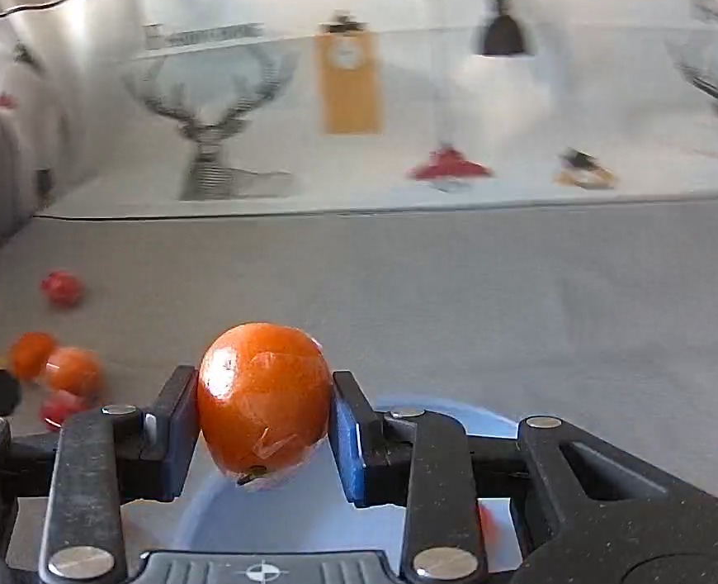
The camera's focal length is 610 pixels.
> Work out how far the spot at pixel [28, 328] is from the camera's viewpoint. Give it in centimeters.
44.6 cm
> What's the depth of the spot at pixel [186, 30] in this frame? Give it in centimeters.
61.2 cm
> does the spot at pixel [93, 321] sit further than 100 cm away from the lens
No
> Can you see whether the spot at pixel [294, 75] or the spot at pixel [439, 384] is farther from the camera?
The spot at pixel [294, 75]
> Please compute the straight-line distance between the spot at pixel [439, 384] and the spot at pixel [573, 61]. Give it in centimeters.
40.0 cm
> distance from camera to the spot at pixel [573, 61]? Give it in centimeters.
59.0 cm
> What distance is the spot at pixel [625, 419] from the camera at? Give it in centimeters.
34.1 cm
